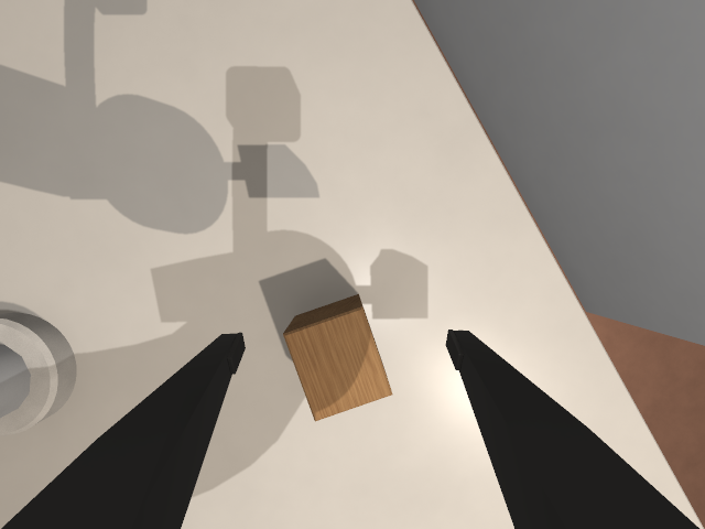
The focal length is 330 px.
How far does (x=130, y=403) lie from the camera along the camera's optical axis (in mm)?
262

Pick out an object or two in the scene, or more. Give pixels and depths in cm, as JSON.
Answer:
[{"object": "block", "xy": [336, 357], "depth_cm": 20.9}]

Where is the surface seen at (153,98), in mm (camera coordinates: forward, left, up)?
(247, 151, 126)

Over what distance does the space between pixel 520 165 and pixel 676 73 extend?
1.275 feet

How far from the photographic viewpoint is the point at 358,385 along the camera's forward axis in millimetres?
210

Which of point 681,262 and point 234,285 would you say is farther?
point 681,262

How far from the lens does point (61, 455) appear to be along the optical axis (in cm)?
26.4

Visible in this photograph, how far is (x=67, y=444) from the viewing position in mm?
263

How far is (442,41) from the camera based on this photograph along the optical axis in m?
0.807

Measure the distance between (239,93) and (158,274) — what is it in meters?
0.154

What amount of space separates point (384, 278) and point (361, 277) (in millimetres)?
19

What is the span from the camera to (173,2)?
0.243 metres

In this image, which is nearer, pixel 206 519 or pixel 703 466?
pixel 206 519

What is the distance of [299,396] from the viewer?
26.5 centimetres

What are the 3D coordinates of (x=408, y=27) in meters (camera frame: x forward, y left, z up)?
(0.248, -0.042, 0.181)

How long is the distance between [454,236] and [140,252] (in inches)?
9.74

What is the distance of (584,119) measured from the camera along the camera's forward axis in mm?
564

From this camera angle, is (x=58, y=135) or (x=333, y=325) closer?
(x=333, y=325)
